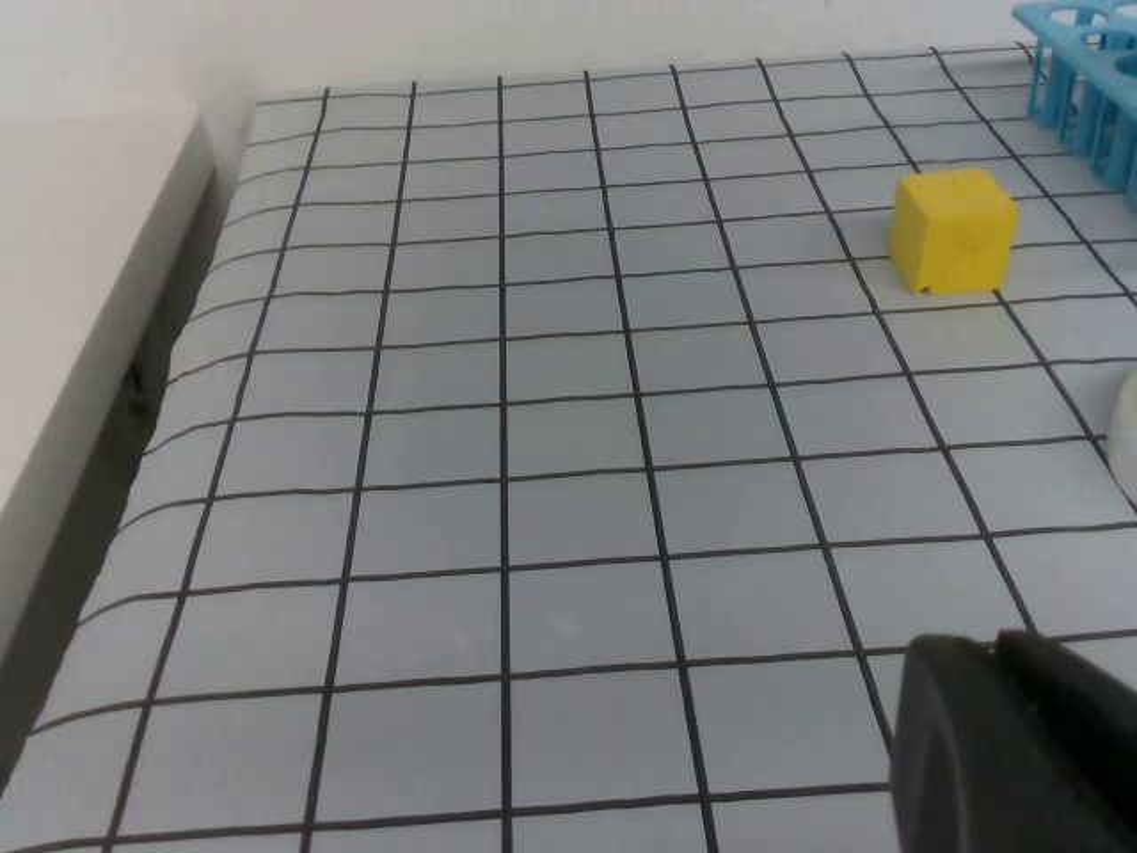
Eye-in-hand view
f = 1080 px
Question: narrower than 20 mm, the yellow cube?
Answer: Nope

